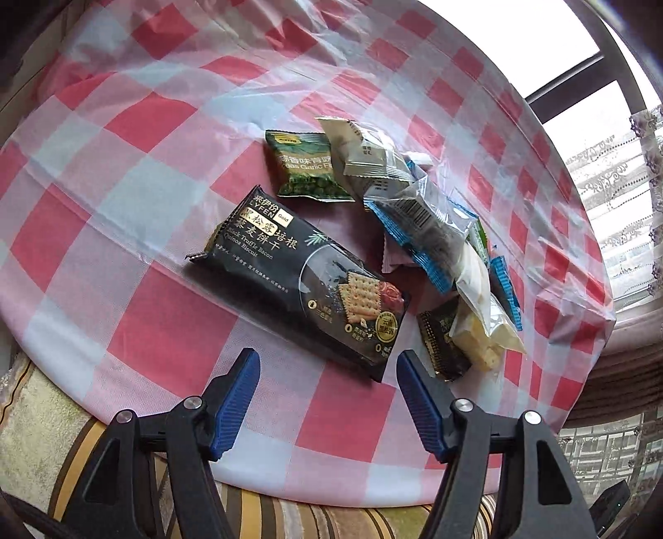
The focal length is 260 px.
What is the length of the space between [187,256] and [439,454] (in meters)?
0.14

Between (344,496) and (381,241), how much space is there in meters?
0.18

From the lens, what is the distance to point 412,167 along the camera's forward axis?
0.633 feet

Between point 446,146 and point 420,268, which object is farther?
point 446,146

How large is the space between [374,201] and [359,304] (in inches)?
2.85

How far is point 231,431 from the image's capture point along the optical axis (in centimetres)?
7.3

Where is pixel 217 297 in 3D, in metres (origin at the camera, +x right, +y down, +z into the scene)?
(-0.058, 0.006, 0.126)

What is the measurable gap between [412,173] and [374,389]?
16.6cm

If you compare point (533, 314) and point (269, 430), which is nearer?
point (269, 430)

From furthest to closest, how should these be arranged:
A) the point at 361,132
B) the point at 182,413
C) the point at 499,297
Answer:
the point at 499,297 > the point at 361,132 > the point at 182,413

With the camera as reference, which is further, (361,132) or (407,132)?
(407,132)

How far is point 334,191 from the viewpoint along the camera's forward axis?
0.16 m

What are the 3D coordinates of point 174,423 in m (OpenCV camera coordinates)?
(-0.047, 0.043, 0.061)

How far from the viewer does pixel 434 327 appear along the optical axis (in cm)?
17.9

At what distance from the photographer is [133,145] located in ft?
0.38

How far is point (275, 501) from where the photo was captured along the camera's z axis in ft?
0.34

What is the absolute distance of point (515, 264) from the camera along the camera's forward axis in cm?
31.6

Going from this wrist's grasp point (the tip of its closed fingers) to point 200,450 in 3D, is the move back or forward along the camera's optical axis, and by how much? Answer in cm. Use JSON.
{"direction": "back", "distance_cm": 7.5}

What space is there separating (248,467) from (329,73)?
38.6cm

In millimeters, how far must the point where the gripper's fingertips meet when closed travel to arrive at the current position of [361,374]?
38

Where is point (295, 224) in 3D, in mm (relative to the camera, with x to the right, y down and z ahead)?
(-18, -35, 141)

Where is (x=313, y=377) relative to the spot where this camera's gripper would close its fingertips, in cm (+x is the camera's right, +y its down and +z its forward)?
(-0.7, 1.7, 0.9)

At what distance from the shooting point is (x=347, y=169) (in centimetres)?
15.8

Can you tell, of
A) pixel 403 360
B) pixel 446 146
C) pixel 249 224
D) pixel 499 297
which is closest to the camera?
pixel 403 360

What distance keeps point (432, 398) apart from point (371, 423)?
0.275 ft

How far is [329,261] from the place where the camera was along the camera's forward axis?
14.4 cm

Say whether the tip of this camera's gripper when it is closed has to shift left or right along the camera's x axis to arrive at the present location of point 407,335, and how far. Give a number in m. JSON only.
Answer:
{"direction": "right", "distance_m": 0.059}
